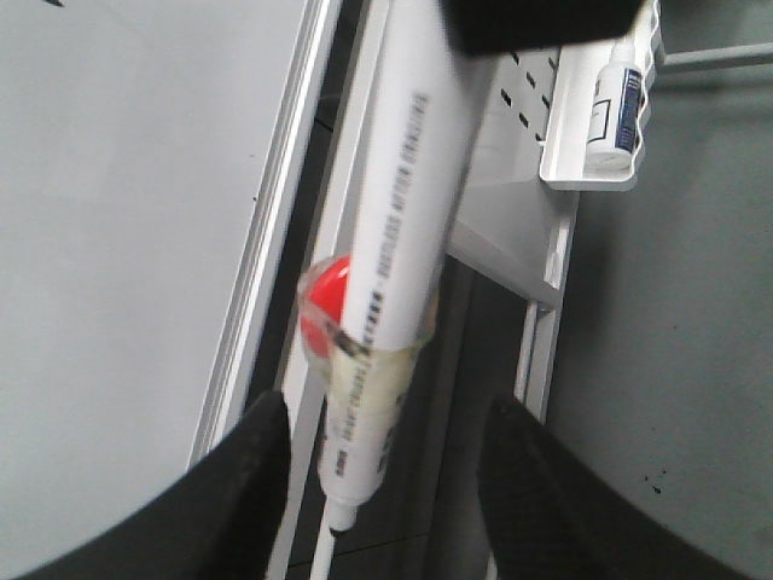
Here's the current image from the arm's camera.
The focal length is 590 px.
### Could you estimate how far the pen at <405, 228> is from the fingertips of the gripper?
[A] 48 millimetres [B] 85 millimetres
A

